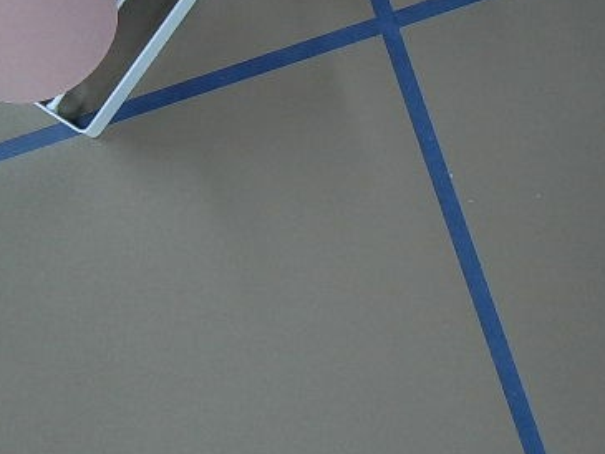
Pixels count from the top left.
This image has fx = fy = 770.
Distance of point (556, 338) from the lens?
39.0 centimeters
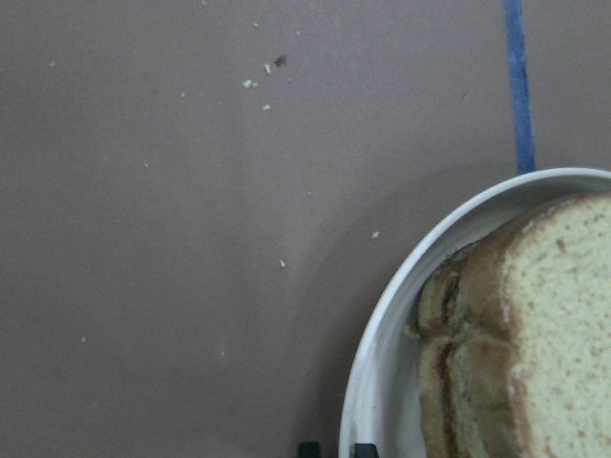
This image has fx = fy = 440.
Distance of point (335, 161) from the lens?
17.8 centimeters
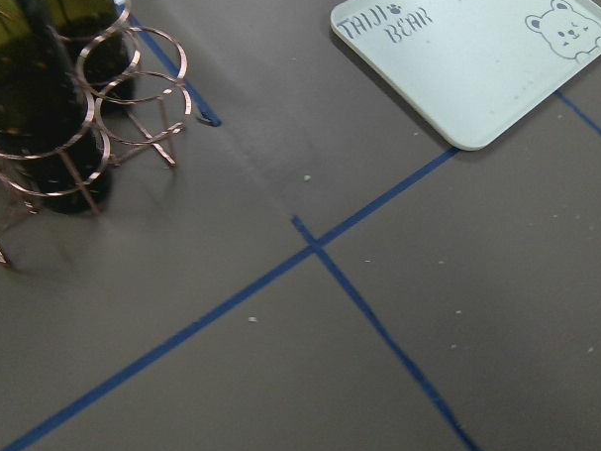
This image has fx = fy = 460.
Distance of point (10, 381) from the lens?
36.3 centimeters
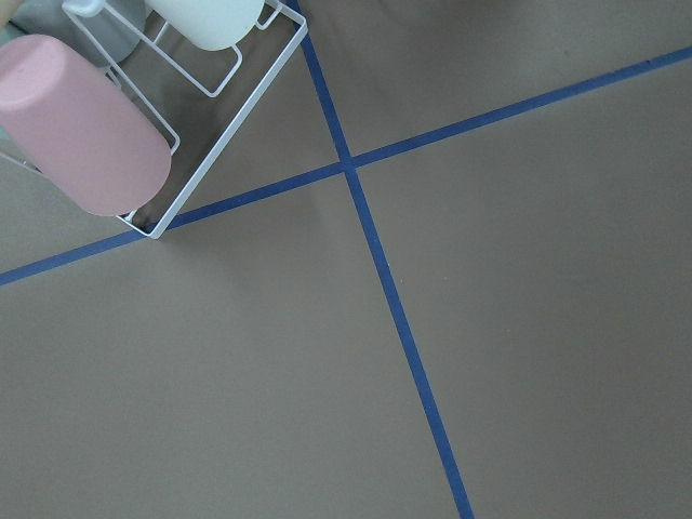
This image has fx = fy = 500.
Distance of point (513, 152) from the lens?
41.5 centimeters
